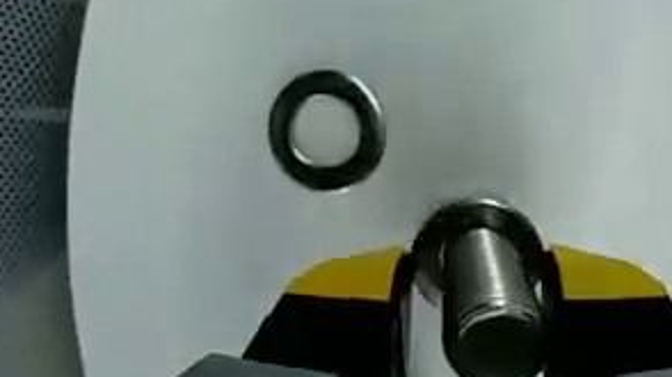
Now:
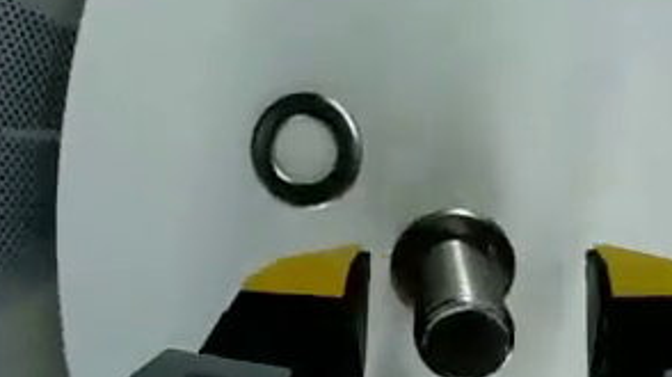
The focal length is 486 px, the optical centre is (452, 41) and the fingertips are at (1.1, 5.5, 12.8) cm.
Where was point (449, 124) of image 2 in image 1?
[469, 106]
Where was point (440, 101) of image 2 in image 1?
[459, 81]
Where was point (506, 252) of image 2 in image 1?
[532, 242]
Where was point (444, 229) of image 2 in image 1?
[472, 218]
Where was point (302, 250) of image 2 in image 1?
[350, 250]
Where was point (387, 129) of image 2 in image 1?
[407, 108]
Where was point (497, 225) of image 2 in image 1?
[523, 215]
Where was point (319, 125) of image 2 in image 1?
[342, 105]
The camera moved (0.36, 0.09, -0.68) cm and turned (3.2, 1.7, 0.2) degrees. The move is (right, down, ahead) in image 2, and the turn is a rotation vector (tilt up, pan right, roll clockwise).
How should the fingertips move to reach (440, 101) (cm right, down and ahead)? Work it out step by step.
Same point in image 1: (459, 81)
Lens distortion: small
Corrected for the turn = (459, 81) rotated by (-3.2, -1.7, -0.2) degrees = (445, 108)
Disparity in y = 108 - 101 = 7 px, too small to triangulate
Depth by eye ≈ 15.4 cm
Right of the camera = (x - centre x) · depth / focal length = (440 - 452) · 15.4 / 486 = -0.4 cm
Down from the camera = (y - centre y) · depth / focal length = (101 - 41) · 15.4 / 486 = 1.9 cm
From the fingertips = (right, down, depth) - fingertips = (-0.4, 1.9, 15.4) - (1.1, 5.5, 12.8) = (-1.5, -3.6, 2.6) cm
Would the fingertips close on that exact spot? no
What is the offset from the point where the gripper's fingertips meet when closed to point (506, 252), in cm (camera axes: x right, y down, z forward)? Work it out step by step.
Same point in image 1: (532, 242)
Lens distortion: too large to triangulate
Depth by eye ≈ 13.6 cm
Right of the camera ≈ 1.6 cm
Down from the camera ≈ 6.4 cm
From the fingertips = (right, down, depth) - fingertips = (1.6, 6.4, 13.6) - (1.1, 5.5, 12.8) = (0.5, 0.9, 0.8) cm
Would the fingertips close on that exact spot? maybe
